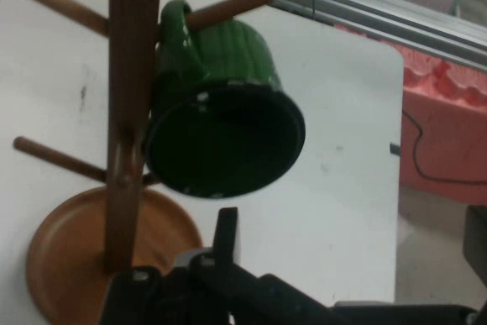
1. If this shot were displayed unmirrored, unlike a selfie preview, is the wooden mug tree on the left or right of the dark green mug?
left
2. After a 180-degree roll of the camera about its lens axis, is the dark green mug pictured to the left or right of the wooden mug tree?
left
